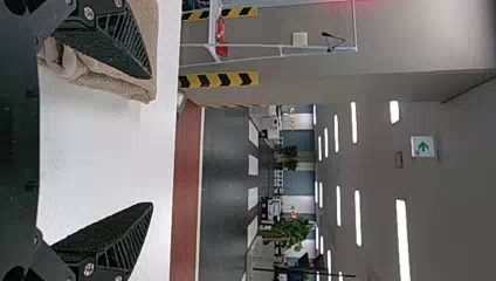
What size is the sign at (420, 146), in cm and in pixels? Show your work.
True size: about 22.8 cm
Edge pixels: (412, 146), (434, 146)
Size in pixels = 434 - 412 = 22 px
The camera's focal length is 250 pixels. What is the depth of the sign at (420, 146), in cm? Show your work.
Distance = focal length * true size / size in pixels = 250 * 22.8 / 22 = 259.1 cm
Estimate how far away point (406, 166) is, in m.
3.510
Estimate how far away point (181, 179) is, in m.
2.720
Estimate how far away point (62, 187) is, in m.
0.294
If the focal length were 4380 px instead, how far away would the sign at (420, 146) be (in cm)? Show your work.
Distance = focal length * true size / size in pixels = 4380 * 22.8 / 22 = 4539.3 cm
